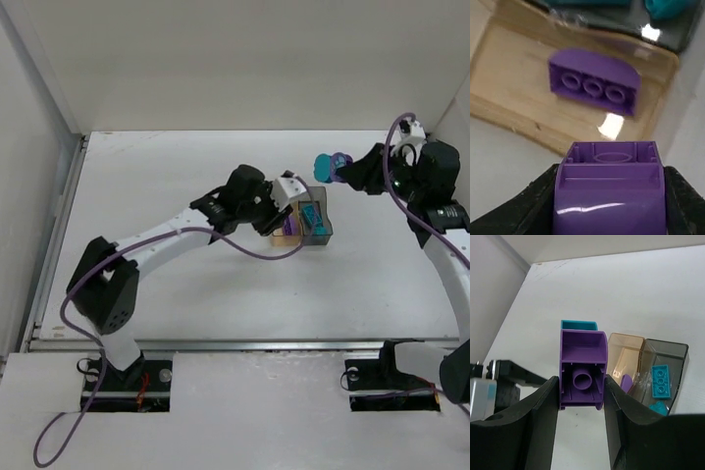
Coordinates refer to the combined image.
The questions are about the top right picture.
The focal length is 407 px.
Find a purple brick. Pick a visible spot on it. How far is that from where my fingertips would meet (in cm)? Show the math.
Where the fingertips would meet: pixel (612, 174), depth ≈ 14.9 cm
Purple brick: pixel (609, 212), depth ≈ 11.2 cm
Forward = object depth − fingertip depth = 11.2 − 14.9 = -3.7 cm
Right of the fingertips ≈ 0.1 cm
Down from the fingertips ≈ 0.7 cm
Total distance = √(forward² + right² + down²) = √((-3.7)² + 0.1² + 0.7²) = 3.8 cm
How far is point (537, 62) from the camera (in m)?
0.305
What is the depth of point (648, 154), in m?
0.160
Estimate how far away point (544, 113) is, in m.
0.301
